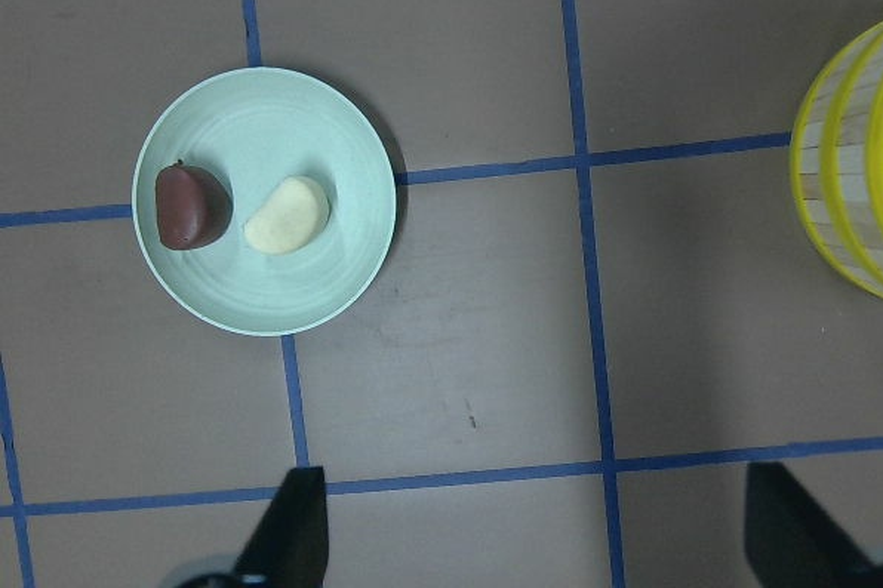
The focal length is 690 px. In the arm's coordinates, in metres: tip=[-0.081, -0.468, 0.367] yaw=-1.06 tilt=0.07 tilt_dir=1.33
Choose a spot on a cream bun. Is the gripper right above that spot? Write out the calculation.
Cream bun: pixel (288, 215)
Where the gripper would land: (520, 281)
Offset right in the picture ≈ -0.167 m
Offset up in the picture ≈ 0.054 m
Picture right, in the arm's axes = (cos(yaw), sin(yaw)) = (cos(-1.06), sin(-1.06)) = (0.489, -0.872)
Picture up, in the arm's axes = (-sin(yaw), cos(yaw)) = (0.872, 0.489)
Move = offset right · picture right + offset up · picture up = -0.167 · (0.489, -0.872) + 0.054 · (0.872, 0.489) = (-0.035, 0.172) m
Goal = tip + move = (-0.081, -0.468) + (-0.035, 0.172) = (-0.116, -0.296) m
Distance to move = √((-0.035)² + 0.172²) = 0.176 m
Lined up (within 0.02 m)? 0.176 ≥ 0.02, so no
